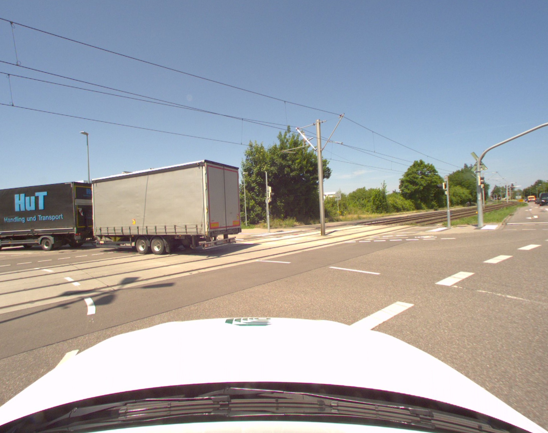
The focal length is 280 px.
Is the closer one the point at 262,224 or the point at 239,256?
the point at 239,256

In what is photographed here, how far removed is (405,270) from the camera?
276 inches

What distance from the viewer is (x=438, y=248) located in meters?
10.3

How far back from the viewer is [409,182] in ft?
203

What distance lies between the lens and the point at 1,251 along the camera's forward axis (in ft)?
50.2

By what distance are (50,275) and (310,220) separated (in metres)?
28.4

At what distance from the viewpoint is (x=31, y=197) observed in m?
14.5

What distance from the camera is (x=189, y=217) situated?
35.7 ft

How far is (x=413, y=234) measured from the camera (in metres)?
15.4

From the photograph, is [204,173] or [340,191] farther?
[340,191]

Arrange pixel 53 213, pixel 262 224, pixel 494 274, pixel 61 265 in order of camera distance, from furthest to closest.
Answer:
pixel 262 224 > pixel 53 213 > pixel 61 265 > pixel 494 274

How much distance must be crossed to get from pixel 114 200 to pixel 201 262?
6.54 m

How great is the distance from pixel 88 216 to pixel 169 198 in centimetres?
673

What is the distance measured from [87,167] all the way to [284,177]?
59.7 ft

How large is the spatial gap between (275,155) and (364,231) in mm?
13573

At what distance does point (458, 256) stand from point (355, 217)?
3268 cm

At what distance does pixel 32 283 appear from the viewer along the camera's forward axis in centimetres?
712

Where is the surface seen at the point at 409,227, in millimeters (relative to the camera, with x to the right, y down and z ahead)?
(9559, 749, 21311)

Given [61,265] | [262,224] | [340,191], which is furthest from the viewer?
[340,191]

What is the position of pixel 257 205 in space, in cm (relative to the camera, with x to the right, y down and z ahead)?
(-184, -110, 2877)

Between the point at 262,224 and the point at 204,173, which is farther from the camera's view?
the point at 262,224

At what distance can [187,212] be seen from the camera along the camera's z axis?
10910mm

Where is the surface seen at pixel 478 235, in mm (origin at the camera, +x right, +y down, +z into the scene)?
(9183, 826, 13875)
